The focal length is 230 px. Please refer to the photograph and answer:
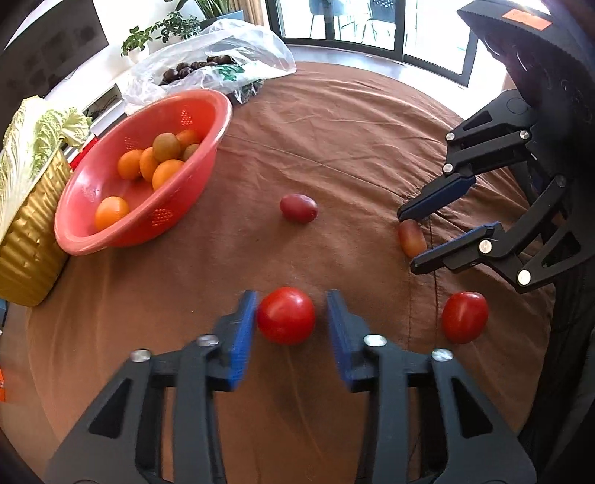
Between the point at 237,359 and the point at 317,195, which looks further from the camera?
the point at 317,195

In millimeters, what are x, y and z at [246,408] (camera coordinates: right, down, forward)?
(-25, 96, 102)

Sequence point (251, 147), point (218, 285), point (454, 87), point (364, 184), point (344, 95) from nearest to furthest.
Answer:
point (218, 285) → point (364, 184) → point (251, 147) → point (344, 95) → point (454, 87)

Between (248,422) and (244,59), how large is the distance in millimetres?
445

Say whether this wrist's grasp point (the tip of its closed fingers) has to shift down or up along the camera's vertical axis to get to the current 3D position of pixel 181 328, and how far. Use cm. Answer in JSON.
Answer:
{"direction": "down", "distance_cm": 2.4}

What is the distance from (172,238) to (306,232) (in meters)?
0.10

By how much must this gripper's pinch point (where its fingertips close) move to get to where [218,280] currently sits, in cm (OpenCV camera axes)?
(-4.7, -0.8, 1.4)

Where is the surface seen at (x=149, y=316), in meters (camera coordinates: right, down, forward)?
(-0.101, 0.055, 0.135)

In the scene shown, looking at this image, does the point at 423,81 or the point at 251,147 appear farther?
the point at 423,81

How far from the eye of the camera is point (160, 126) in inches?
8.22

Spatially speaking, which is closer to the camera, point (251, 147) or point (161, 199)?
point (161, 199)

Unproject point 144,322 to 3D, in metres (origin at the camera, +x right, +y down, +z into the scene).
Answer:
(-0.105, 0.060, 0.132)

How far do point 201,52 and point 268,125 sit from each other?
284 mm

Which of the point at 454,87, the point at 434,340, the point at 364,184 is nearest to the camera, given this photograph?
the point at 434,340

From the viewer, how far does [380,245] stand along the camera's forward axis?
5.62 inches

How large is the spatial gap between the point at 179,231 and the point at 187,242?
15mm

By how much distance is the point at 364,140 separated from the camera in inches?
7.78

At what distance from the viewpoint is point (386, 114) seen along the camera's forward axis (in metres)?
0.22

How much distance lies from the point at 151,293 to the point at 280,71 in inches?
13.30

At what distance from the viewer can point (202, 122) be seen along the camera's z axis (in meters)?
0.19

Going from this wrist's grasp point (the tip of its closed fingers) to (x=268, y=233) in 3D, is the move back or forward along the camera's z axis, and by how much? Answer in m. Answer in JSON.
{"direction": "forward", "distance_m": 0.027}

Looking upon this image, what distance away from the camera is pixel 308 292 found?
134mm

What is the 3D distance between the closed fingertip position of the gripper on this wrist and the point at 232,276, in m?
0.04

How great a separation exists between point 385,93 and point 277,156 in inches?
7.75

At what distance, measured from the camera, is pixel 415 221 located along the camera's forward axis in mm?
135

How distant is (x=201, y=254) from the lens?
0.15m

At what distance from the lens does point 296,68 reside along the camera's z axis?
30.1 cm
